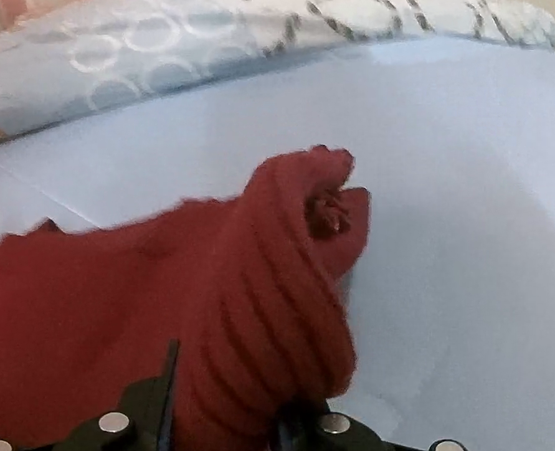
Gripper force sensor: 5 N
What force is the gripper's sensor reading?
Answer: 5 N
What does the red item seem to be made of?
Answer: It seems to be made of soft, ribbed fabric.
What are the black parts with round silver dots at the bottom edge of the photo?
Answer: The gripper's fingers
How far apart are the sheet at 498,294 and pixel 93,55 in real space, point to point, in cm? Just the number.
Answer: 65.0
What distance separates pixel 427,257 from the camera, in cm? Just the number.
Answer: 27.6
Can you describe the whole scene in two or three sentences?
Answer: A red, bunched-up item rises between the dark fingers of a gripper at the bottom of the view, with more of it spreading to the left. Behind it is a smooth, pale bluish-white surface. A light strip with a pattern of circles and dark curved marks runs along the top.
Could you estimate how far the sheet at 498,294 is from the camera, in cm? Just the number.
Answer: 24.3
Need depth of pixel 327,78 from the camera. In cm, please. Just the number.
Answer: 55.4
